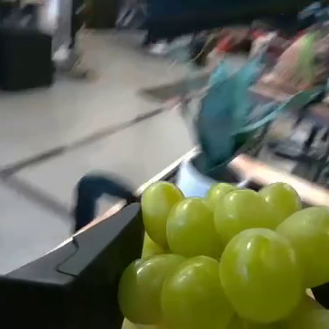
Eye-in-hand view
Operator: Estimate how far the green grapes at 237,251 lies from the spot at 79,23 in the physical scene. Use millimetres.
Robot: 4293
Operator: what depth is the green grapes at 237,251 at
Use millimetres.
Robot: 68
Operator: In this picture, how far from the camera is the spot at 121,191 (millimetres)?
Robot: 392
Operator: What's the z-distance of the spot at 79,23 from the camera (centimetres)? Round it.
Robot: 383
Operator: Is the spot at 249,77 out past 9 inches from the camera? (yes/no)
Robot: Yes
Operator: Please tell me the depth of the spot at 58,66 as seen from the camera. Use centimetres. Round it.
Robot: 378
